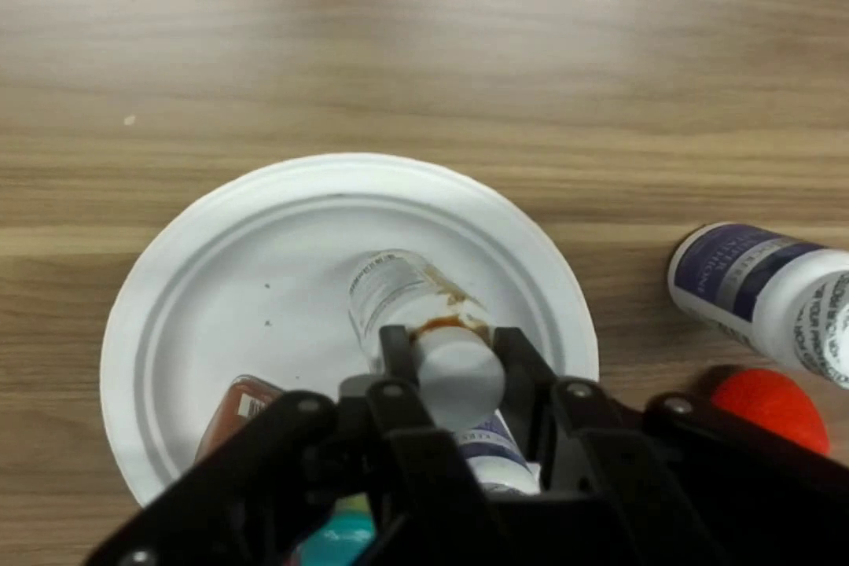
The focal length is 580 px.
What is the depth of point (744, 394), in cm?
25.7
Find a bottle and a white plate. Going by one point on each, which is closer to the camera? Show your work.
Bottle: at (756, 281), depth ≈ 21.4 cm
White plate: at (229, 309), depth ≈ 25.8 cm
Comparison: 21.4 < 25.8
Answer: bottle
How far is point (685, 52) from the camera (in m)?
0.238
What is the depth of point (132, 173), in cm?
24.1
